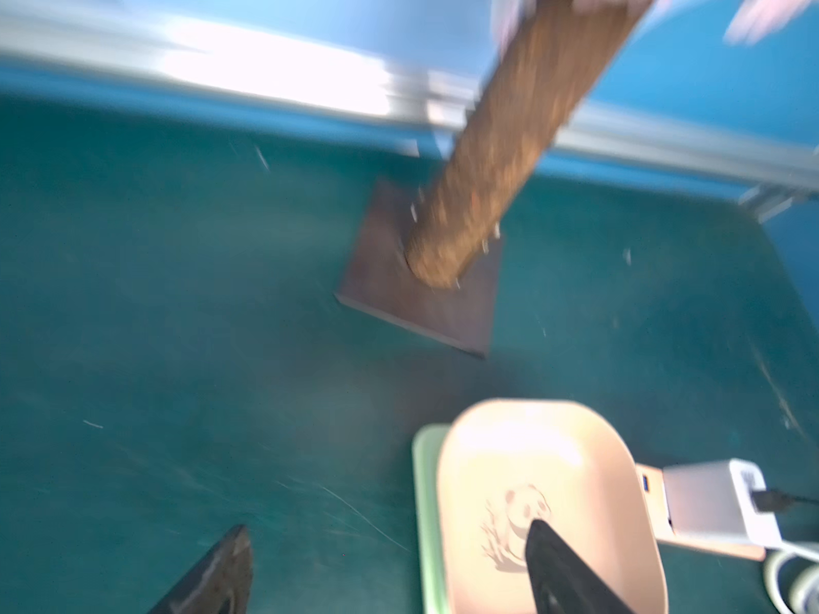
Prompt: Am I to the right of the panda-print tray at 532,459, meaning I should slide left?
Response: nope

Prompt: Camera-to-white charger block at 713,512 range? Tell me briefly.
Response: Roughly 236 mm.

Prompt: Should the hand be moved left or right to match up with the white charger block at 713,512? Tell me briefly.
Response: For the white charger block at 713,512, it's right.

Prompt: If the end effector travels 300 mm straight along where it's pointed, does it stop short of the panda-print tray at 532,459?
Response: nope

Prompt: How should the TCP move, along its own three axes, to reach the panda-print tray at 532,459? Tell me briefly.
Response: You'd move 105 mm right, 101 mm down and 122 mm forward.

